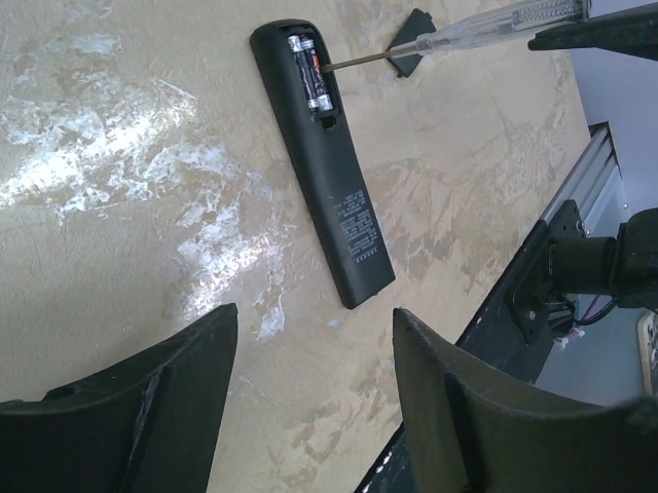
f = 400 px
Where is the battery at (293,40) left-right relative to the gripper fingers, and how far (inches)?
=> left 0.6
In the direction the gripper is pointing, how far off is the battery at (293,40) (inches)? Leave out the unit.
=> 6.6
